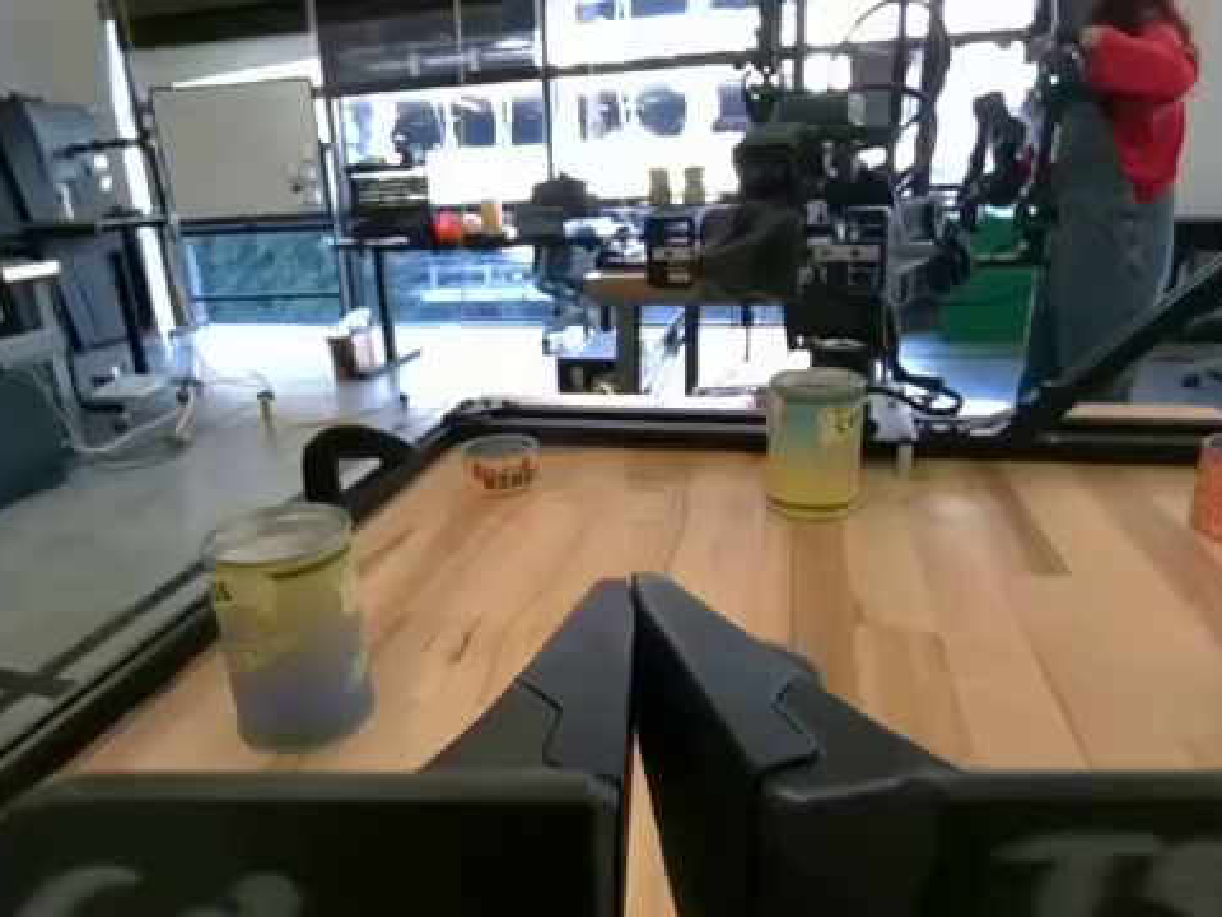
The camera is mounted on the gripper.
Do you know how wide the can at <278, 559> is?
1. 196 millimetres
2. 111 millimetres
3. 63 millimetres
3

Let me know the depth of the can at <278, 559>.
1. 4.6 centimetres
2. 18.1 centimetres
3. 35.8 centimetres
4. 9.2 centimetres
3

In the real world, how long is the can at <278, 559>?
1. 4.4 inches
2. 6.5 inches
1

